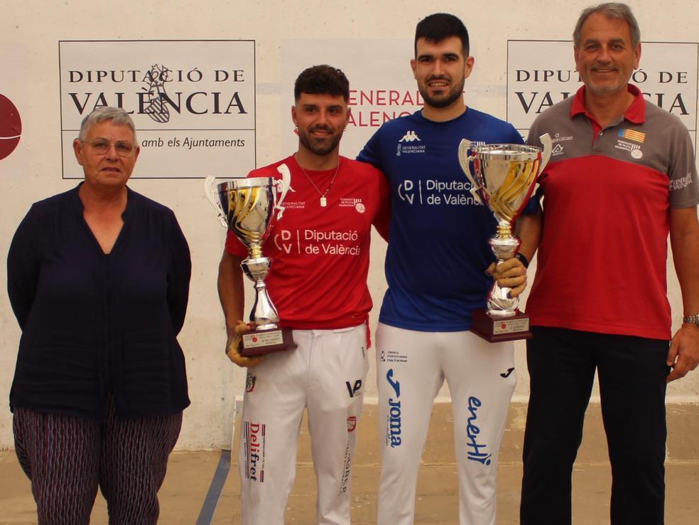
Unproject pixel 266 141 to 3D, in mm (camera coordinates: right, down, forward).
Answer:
(-434, -636, 4480)

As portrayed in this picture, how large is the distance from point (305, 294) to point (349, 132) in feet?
6.72

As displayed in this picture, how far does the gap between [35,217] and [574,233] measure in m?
1.58

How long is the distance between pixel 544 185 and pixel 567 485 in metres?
0.97

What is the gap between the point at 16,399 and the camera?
239 centimetres

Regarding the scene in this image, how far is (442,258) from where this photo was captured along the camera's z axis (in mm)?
2607

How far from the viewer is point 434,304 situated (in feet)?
8.53

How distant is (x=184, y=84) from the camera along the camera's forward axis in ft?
14.6

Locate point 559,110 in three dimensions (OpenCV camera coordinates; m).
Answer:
(0.68, -0.49, 2.74)

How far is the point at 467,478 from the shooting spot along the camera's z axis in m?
2.60

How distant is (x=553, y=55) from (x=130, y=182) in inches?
91.3

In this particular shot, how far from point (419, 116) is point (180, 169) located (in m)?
2.10

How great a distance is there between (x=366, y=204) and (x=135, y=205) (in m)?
0.69

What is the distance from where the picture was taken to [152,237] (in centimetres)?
248

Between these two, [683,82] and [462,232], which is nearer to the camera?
[462,232]

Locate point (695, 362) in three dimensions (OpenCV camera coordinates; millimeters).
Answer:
(1087, 313, 2652)

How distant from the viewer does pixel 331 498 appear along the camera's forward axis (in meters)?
2.65

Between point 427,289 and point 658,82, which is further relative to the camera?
point 658,82

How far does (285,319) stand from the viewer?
2.60 meters

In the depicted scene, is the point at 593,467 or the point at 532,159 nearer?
the point at 532,159

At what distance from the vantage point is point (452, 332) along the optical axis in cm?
259
